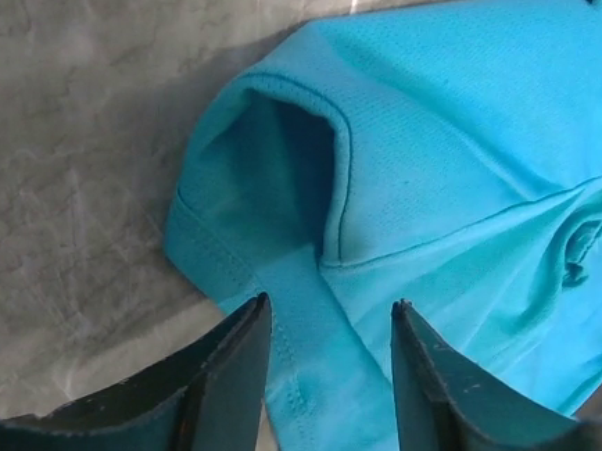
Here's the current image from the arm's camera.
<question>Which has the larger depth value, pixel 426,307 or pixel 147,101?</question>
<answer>For pixel 426,307 versus pixel 147,101, the deeper object is pixel 426,307.</answer>
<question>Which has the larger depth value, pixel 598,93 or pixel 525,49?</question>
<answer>For pixel 598,93 versus pixel 525,49, the deeper object is pixel 598,93.</answer>
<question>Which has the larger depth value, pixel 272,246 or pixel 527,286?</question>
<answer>For pixel 272,246 versus pixel 527,286, the deeper object is pixel 527,286.</answer>
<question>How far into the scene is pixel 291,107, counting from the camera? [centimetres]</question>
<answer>Seen from the camera, pixel 291,107 lies at a depth of 14.0 cm.</answer>
